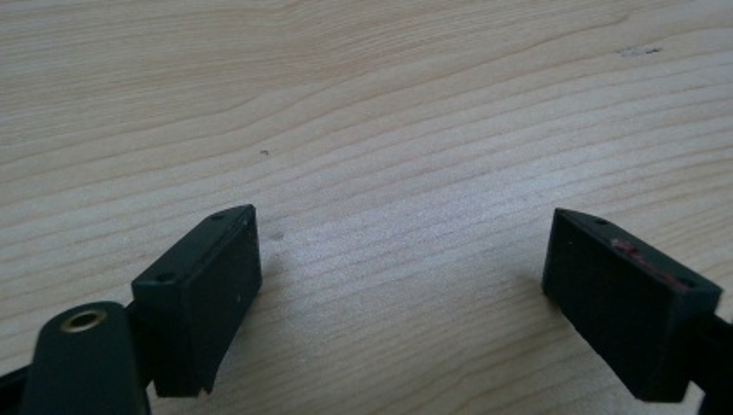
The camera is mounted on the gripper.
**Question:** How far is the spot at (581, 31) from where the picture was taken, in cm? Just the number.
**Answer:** 15.5

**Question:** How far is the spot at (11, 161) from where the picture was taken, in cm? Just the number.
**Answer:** 12.4

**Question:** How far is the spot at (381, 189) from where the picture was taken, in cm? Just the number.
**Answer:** 12.0

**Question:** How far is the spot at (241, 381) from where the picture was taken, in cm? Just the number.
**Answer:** 9.5

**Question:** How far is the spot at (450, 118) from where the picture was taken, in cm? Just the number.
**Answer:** 13.4

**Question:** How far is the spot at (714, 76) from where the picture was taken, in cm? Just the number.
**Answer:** 14.4

